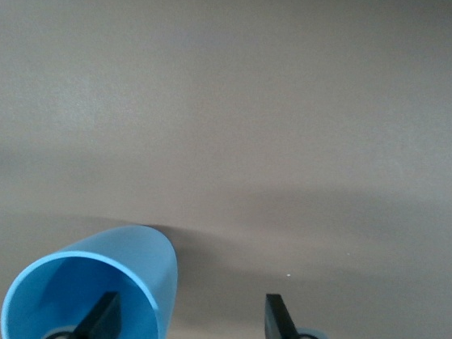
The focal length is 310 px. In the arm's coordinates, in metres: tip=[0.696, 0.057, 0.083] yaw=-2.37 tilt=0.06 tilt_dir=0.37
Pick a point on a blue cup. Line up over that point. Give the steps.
Blue cup: at (129, 260)
Going straight down, the gripper lands at: (206, 256)
Error right in the image ≈ -0.029 m
Error up in the image ≈ 0.029 m
Image right, in the arm's axes = (cos(yaw), sin(yaw)) = (cos(-2.37), sin(-2.37)) = (-0.717, -0.697)
Image up, in the arm's axes = (-sin(yaw), cos(yaw)) = (0.697, -0.717)
Move = error right * image right + error up * image up = -0.029 * (-0.717, -0.697) + 0.029 * (0.697, -0.717) = (0.041, -0.001) m
Goal = tip + move = (0.696, 0.057) + (0.041, -0.001) = (0.737, 0.056) m
Length of the move = sqrt(0.041^2 + (-0.001)^2) = 0.041 m
Lined up before moving (within 0.02 m)? 0.041 >= 0.02, so no
